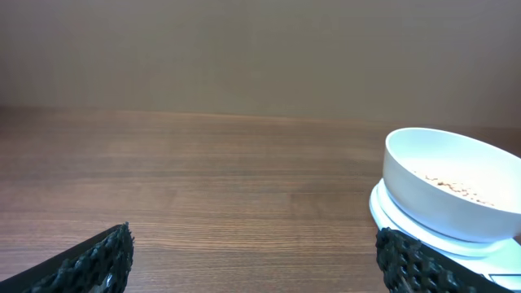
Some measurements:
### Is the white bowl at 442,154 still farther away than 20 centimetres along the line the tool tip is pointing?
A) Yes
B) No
A)

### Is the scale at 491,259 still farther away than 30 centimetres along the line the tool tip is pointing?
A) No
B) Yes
A)

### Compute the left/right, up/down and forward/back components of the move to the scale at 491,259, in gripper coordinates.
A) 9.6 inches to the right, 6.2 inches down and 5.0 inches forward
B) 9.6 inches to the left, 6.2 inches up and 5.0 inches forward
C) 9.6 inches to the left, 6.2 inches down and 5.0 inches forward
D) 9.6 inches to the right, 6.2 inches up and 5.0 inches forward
A)

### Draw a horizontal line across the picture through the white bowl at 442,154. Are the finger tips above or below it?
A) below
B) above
A)

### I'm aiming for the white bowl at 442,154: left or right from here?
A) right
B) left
A)

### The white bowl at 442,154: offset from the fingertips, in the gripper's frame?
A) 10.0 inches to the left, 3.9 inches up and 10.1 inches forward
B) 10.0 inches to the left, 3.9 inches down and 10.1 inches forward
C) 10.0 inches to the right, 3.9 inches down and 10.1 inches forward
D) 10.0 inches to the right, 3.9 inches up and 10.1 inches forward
C)

